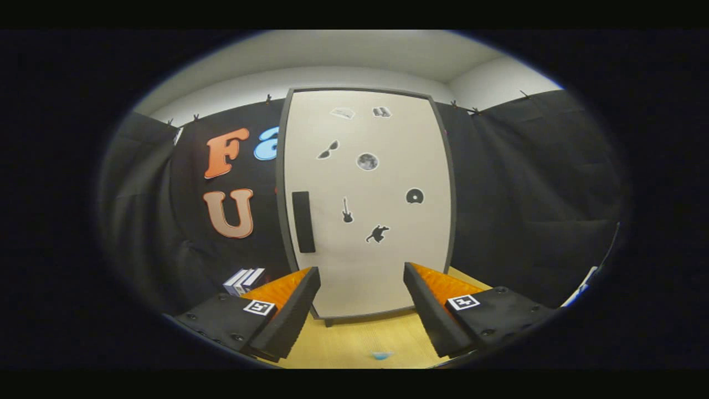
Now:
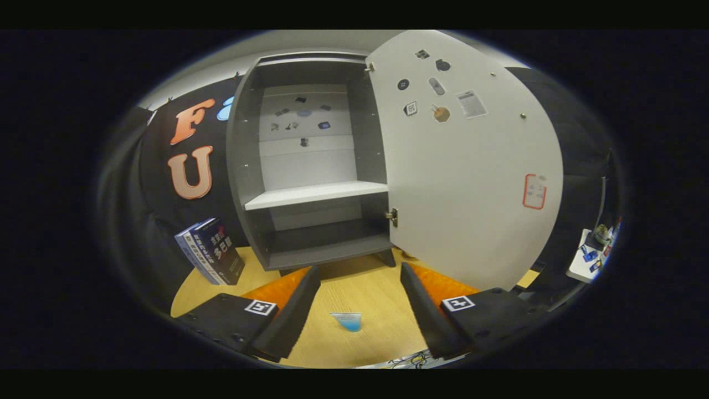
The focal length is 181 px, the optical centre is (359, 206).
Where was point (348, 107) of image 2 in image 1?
hidden
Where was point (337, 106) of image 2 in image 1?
hidden
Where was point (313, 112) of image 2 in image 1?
hidden
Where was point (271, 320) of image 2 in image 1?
on the gripper
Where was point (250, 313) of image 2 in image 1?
on the gripper
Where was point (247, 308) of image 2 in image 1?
on the gripper
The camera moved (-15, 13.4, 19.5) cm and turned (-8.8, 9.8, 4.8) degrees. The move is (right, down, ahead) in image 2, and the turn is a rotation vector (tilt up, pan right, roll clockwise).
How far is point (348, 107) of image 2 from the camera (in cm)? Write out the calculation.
In image 1: hidden, so can't triangulate
Depth ≈ 67.1 cm
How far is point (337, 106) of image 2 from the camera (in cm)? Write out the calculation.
In image 1: hidden, so can't triangulate
Depth ≈ 65.6 cm
